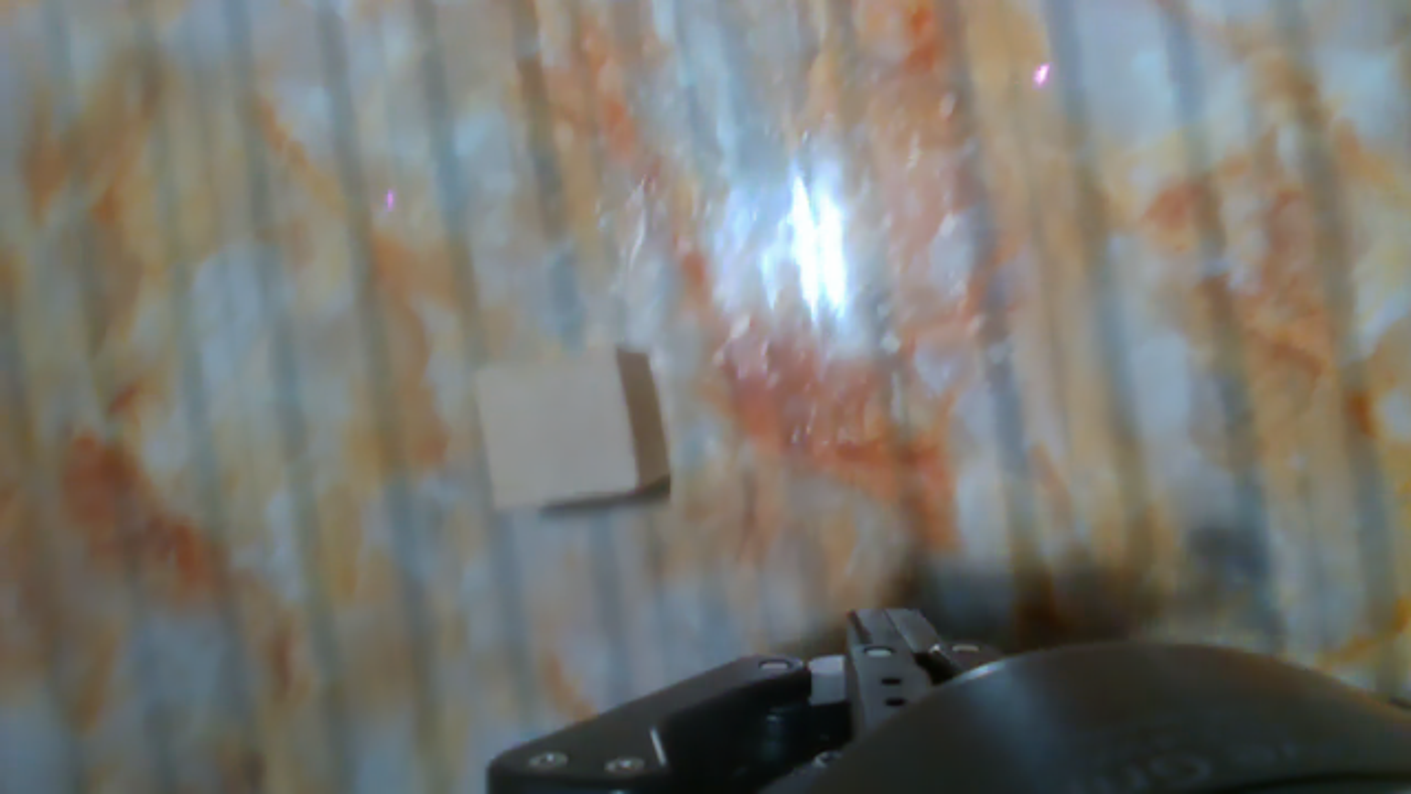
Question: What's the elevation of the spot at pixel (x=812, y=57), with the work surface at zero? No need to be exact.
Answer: The spot at pixel (x=812, y=57) is 0 inches above the work surface.

